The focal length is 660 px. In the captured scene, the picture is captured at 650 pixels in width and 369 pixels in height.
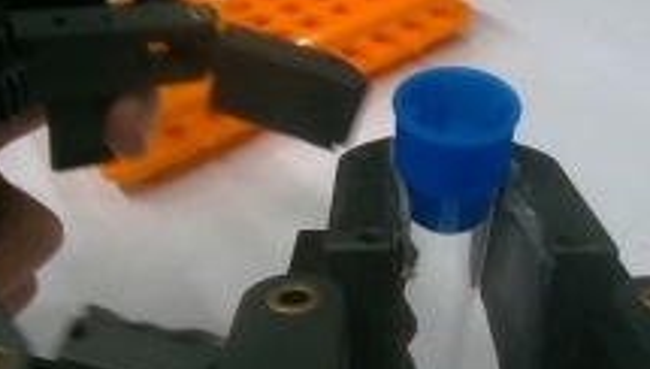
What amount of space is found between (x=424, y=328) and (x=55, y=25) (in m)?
0.11

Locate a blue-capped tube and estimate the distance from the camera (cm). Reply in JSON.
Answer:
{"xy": [442, 255], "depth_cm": 8.5}

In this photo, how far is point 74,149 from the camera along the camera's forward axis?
0.18m

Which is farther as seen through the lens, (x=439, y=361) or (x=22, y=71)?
(x=22, y=71)

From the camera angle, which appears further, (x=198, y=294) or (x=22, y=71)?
(x=198, y=294)

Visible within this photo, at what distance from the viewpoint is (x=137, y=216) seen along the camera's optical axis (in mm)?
335

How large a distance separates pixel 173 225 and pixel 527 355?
0.873 ft

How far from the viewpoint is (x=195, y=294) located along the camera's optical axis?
29.4 centimetres

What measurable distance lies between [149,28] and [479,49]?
283 millimetres

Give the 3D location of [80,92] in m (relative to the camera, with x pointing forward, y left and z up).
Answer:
(0.159, 0.057, 0.022)

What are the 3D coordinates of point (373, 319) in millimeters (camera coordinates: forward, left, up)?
(75, -6, -15)

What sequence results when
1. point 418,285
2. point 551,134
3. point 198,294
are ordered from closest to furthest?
1. point 418,285
2. point 198,294
3. point 551,134

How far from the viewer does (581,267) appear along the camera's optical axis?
0.233ft

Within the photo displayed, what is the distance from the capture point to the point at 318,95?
0.17 m

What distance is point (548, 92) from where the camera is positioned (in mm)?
364

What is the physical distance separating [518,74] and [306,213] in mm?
158

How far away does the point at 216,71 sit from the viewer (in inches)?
6.79

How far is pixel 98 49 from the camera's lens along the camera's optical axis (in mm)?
156
